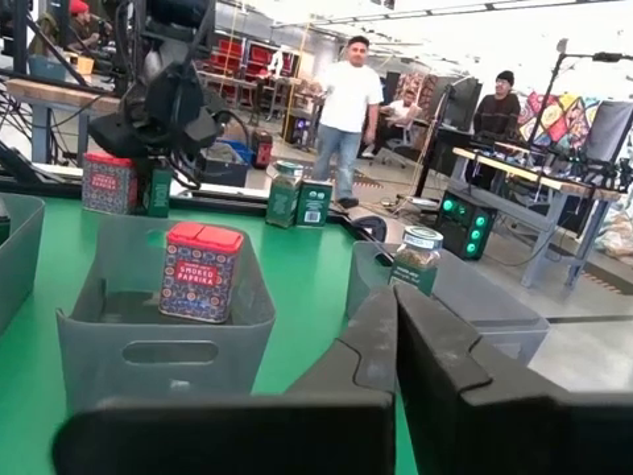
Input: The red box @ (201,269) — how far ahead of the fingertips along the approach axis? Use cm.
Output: Estimated 24.3 cm.
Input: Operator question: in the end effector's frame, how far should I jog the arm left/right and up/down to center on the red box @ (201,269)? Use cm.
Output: Move 13.8 cm left and 10.3 cm down.
